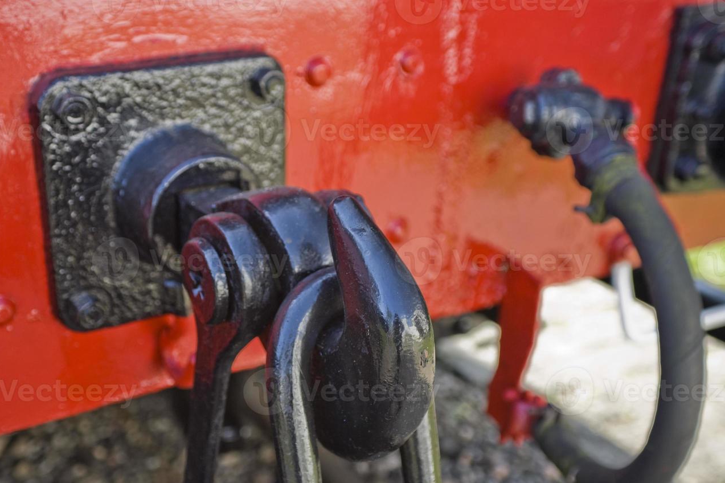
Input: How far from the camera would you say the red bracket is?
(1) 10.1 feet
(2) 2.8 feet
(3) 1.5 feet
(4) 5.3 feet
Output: (4) 5.3 feet
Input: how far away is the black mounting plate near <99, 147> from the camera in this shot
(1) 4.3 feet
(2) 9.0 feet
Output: (1) 4.3 feet
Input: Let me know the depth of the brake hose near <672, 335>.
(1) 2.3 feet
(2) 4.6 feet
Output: (2) 4.6 feet
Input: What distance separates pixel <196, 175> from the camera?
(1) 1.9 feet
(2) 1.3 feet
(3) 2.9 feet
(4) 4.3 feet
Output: (4) 4.3 feet
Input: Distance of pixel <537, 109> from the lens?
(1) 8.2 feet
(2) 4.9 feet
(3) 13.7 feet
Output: (2) 4.9 feet
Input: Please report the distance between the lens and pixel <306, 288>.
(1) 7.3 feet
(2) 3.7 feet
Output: (2) 3.7 feet
